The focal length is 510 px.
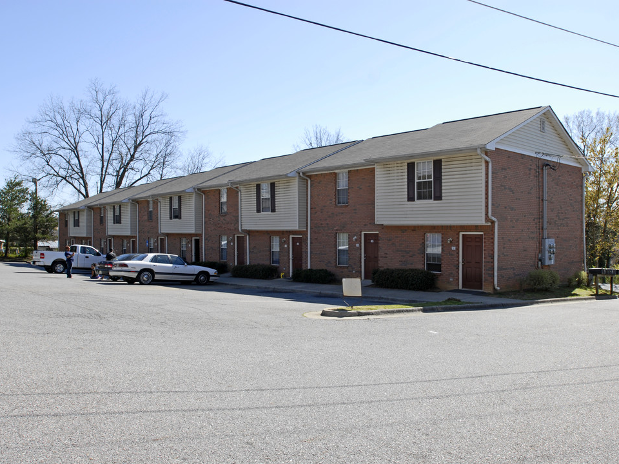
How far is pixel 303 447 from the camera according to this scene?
4.40 m

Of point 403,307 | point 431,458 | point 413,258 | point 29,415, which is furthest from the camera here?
point 413,258

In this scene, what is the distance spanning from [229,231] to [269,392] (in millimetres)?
23788

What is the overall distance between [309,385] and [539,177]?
17554mm

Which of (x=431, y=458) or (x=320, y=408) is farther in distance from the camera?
(x=320, y=408)

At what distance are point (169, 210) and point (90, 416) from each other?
30069 millimetres

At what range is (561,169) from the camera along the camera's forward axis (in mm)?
21955

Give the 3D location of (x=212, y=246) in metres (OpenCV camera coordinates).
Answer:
(-5.85, 0.88, 30.68)

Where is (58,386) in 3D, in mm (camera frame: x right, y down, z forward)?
(-2974, 1830, 6067)

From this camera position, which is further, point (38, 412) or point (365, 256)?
point (365, 256)

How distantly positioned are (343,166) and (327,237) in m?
3.45

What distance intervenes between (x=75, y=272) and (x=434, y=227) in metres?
24.7

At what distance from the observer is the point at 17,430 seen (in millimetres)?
4711

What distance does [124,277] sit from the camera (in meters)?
22.9

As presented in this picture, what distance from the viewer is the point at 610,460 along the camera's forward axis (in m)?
4.16

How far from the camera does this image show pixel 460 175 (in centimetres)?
1796

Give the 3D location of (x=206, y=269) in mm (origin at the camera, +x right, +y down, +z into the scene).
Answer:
(-4884, 1793, 24165)

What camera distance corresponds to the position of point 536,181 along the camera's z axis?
798 inches

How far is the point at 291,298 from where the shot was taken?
17788mm

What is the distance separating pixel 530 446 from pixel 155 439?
3.34 metres

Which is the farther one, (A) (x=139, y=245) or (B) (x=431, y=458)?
(A) (x=139, y=245)

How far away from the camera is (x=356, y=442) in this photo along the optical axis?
14.8 feet

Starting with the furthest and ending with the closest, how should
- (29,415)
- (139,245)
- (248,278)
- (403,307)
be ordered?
(139,245) > (248,278) > (403,307) > (29,415)
